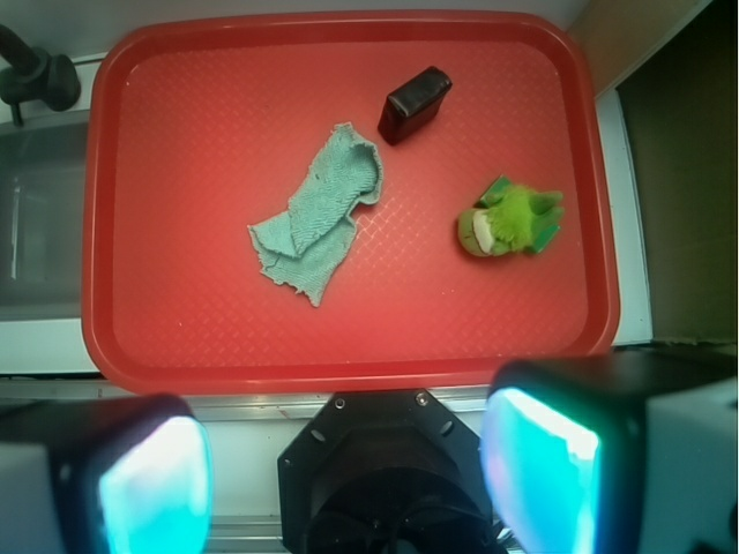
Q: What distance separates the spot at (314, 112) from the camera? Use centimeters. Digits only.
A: 29.7
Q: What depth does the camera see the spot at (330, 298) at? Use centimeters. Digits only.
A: 28.3
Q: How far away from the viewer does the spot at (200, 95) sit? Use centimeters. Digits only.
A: 29.8
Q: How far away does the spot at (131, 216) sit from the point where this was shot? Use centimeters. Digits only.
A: 28.9
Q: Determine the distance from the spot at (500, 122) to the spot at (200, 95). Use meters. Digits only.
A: 0.241
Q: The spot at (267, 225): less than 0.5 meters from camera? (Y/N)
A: Y
